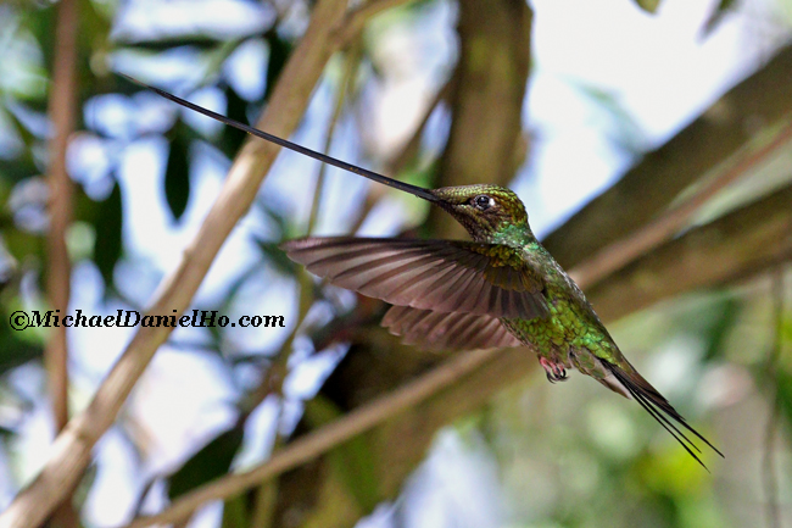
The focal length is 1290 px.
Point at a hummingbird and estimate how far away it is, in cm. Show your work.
Pixel: (475, 285)
Endpoints: (124, 76), (719, 451)
Span in pixels = sqrt((719 - 124)**2 + (451 - 76)**2) = 703 px
Real span ~ 19.8 cm
Depth = focal length * real span / span in pixels = 1290 * 19.8 / 703 = 36.3 cm
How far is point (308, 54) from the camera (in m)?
0.37
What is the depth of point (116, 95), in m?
0.52
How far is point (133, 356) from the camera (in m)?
0.36
